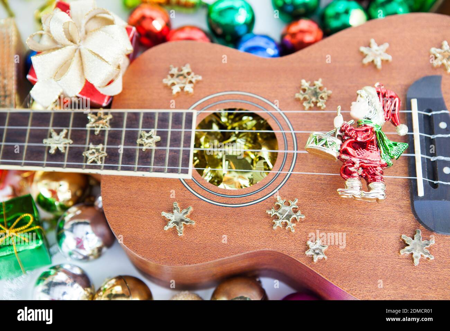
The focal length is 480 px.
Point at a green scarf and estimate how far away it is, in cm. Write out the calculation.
Position in the image: (385, 143)
Edge pixels: (363, 119), (398, 157)
Span in the image = √((398 - 363)² + (157 - 119)²) = 52 px
Real span ≈ 3.4 cm
Depth = focal length · real span / span in the image = 480 · 3.4 / 52 = 31.4 cm
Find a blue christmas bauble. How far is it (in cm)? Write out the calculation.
Position in the image: (259, 45)
Edge pixels: (239, 41), (279, 50)
Span in the image = √((279 - 239)² + (50 - 41)²) = 41 px
Real span ≈ 3.3 cm
Depth = focal length · real span / span in the image = 480 · 3.3 / 41 = 38.6 cm
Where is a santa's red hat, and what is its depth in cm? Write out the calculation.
Position in the image: (391, 107)
Edge pixels: (379, 82), (403, 135)
Span in the image = √((403 - 379)² + (135 - 82)²) = 58 px
Real span ≈ 3.6 cm
Depth = focal length · real span / span in the image = 480 · 3.6 / 58 = 29.8 cm
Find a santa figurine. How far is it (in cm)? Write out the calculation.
Position in the image: (369, 142)
Edge pixels: (359, 199), (378, 82)
Span in the image = √((378 - 359)² + (199 - 82)²) = 119 px
Real span ≈ 7.5 cm
Depth = focal length · real span / span in the image = 480 · 7.5 / 119 = 30.3 cm
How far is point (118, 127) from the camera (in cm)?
35.2
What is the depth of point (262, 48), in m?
0.379
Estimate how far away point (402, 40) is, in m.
0.356
